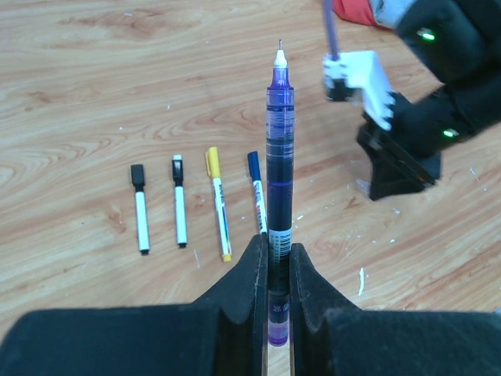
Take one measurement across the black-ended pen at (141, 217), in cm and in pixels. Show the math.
Physical size ≈ 10.3 cm
Endpoints: (137, 164), (144, 254)
Size in pixels = √((144 − 137)² + (254 − 164)²) = 90 px
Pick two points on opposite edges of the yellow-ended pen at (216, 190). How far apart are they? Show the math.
Physical size ≈ 13.9 cm
Endpoints: (210, 148), (226, 261)
Size in pixels = √((226 − 210)² + (261 − 148)²) = 114 px
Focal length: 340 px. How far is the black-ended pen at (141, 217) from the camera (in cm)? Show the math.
Distance = focal length × physical size ÷ size in pixels = 340 × 10.3 ÷ 90 = 38.9 cm
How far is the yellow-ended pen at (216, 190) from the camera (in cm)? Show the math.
Distance = focal length × physical size ÷ size in pixels = 340 × 13.9 ÷ 114 = 41.5 cm
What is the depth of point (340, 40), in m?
0.55
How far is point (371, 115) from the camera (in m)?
0.32
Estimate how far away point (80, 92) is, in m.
0.41
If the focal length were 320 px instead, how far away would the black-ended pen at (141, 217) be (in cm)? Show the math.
Distance = focal length × physical size ÷ size in pixels = 320 × 10.3 ÷ 90 = 36.6 cm
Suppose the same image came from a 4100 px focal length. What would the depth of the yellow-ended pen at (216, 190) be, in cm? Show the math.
Distance = focal length × physical size ÷ size in pixels = 4100 × 13.9 ÷ 114 = 499.9 cm
